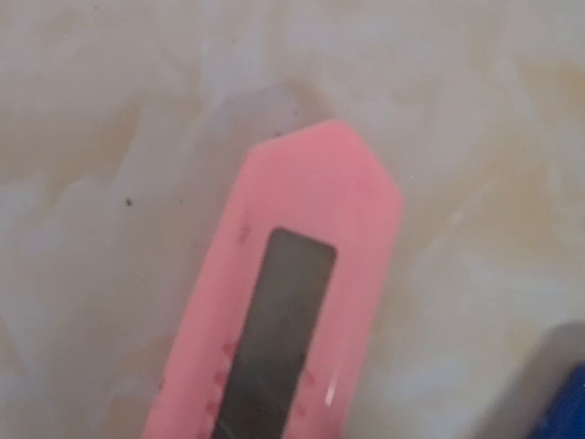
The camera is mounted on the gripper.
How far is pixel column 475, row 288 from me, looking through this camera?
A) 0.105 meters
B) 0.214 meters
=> A) 0.105 meters
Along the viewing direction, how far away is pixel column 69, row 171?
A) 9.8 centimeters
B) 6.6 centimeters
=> A) 9.8 centimeters
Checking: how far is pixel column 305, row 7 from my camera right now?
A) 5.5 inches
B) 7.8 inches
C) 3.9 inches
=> C) 3.9 inches
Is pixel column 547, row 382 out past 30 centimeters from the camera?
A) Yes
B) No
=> B) No
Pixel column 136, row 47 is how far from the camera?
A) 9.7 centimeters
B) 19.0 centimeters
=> A) 9.7 centimeters
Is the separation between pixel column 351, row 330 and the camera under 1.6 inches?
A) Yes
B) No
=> B) No
